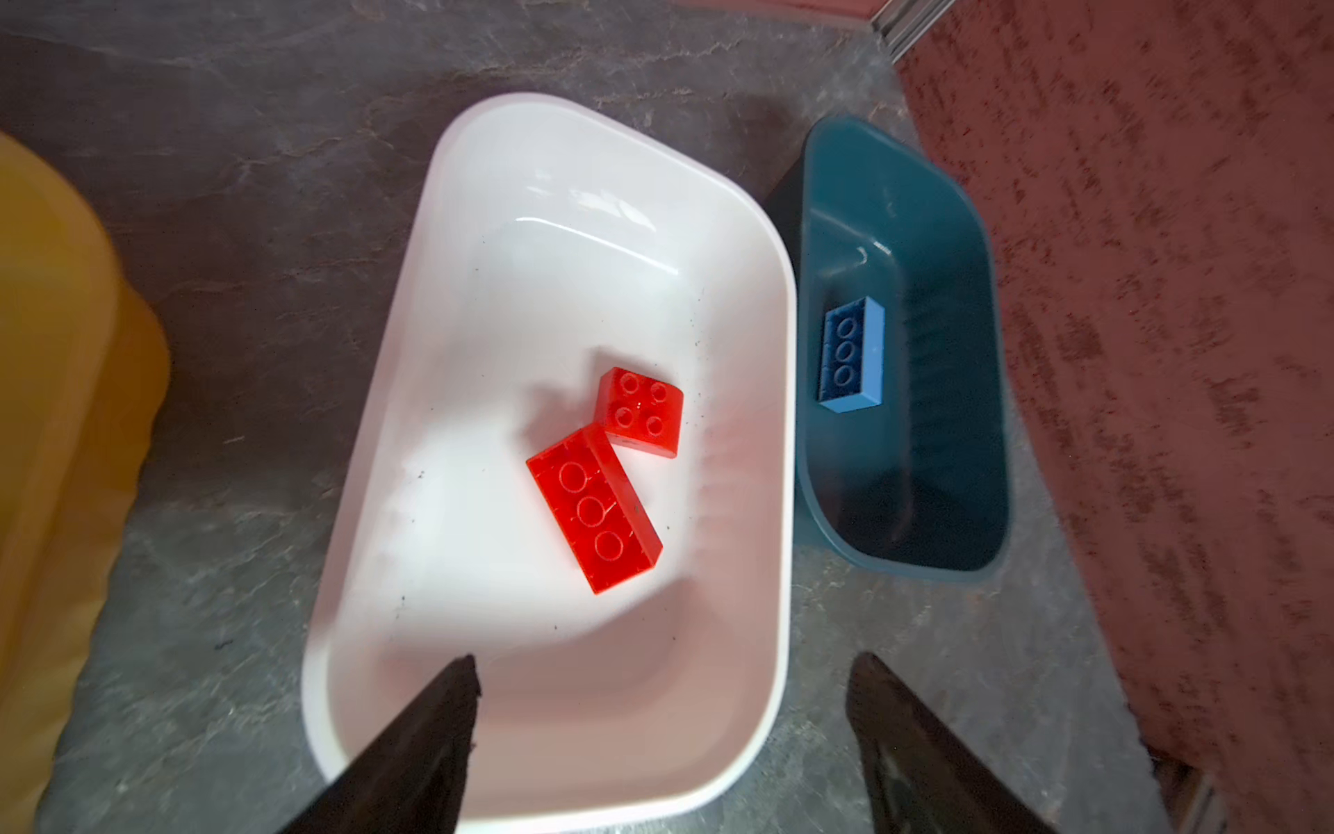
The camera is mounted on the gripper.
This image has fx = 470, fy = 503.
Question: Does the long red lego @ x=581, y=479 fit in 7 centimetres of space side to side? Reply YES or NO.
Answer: YES.

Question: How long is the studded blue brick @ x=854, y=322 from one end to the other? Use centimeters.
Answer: 7.0 centimetres.

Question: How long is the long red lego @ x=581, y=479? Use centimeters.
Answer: 6.2 centimetres.

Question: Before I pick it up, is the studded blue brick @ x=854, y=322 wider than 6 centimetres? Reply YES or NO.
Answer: NO.

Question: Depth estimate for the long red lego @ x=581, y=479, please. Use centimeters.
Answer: 20.4 centimetres.

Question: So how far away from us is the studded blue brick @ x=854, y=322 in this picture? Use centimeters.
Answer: 30.1 centimetres.

